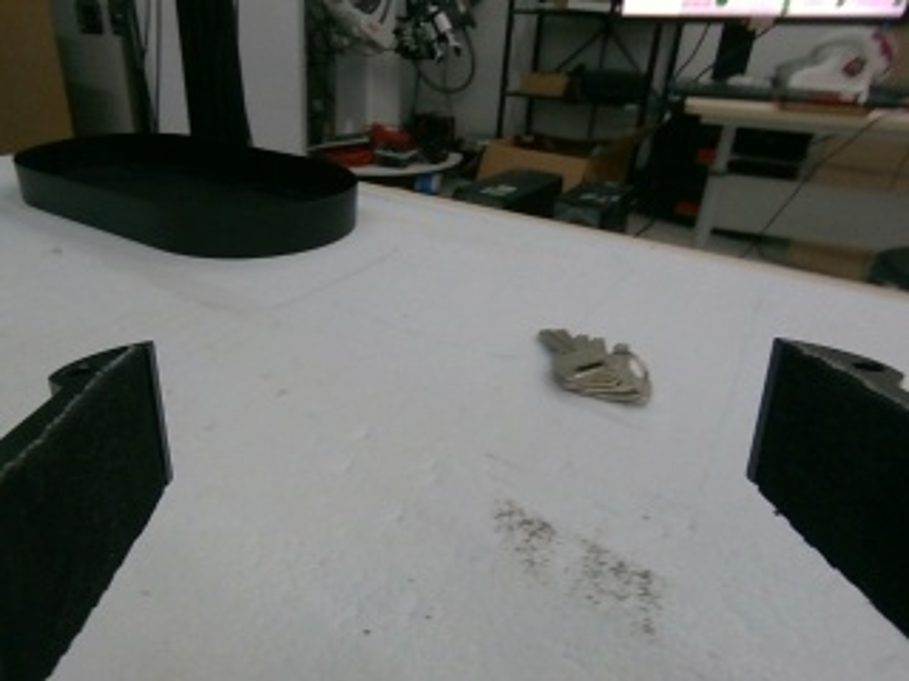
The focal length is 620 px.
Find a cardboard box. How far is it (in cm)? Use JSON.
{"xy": [586, 163], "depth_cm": 237.5}
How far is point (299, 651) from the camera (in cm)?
14.6
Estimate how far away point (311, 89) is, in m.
2.809
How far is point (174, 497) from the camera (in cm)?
19.0
